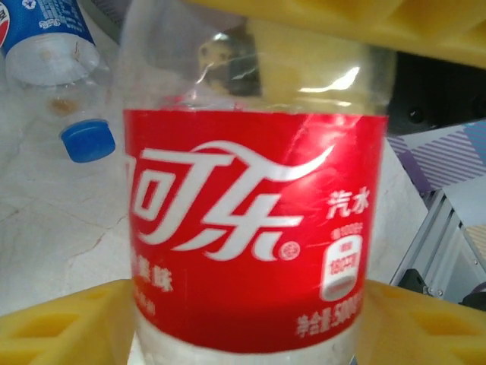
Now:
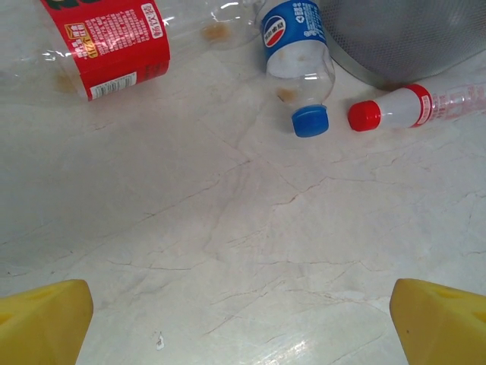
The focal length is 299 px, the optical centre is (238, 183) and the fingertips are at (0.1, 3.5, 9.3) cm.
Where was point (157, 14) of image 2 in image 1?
out of view
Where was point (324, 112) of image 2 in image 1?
[106, 128]
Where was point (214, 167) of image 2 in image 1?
out of view
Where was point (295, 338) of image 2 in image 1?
out of view
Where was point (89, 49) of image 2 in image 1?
out of view
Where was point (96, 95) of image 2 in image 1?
out of view
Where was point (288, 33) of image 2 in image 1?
[15, 26]
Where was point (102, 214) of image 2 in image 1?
out of view
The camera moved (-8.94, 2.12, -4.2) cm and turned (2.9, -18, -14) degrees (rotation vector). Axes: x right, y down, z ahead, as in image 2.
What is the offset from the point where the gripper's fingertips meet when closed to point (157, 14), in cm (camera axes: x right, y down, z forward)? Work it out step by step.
Same point in image 1: out of view, so can't triangulate
Depth by eye: about 19.8 cm
Right of the camera = (x - centre x) * depth / focal length = (157 - 238) * 19.8 / 299 = -5.4 cm
Down from the camera = (y - centre y) * depth / focal length = (14 - 183) * 19.8 / 299 = -11.2 cm
From the fingertips = (right, down, depth) - fingertips = (-5.4, -11.2, 19.8) - (0.1, 3.5, 9.3) = (-5.5, -14.7, 10.5) cm
Is that point where the fingertips would close? no
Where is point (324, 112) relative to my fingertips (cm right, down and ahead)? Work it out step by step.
Same point in image 1: (106, 128)
Lens distortion: small
Corrected for the turn = (106, 128) rotated by (-2.9, 18, 14) degrees = (221, 130)
Disparity in x = 221 - 324 = -103 px
Pixels from centre = 221 - 238 = -17 px
Depth = (focal length * move right - pixels from centre * move ahead) / disparity = (299 * (-8.94) - (-17) * (-4.2)) / (-103) = (-2673.06 - 71.4) / (-103) = -2744.46 / (-103) = 26.6 cm
Right of the camera = (x - centre x) * depth / focal length = (324 - 238) * 26.6 / 299 = 7.7 cm
Down from the camera = (y - centre y) * depth / focal length = (112 - 183) * 26.6 / 299 = -6.3 cm
From the fingertips = (right, down, depth) - fingertips = (7.7, -6.3, 26.6) - (0.1, 3.5, 9.3) = (7.6, -9.8, 17.3) cm
Is that point where the fingertips would close? no
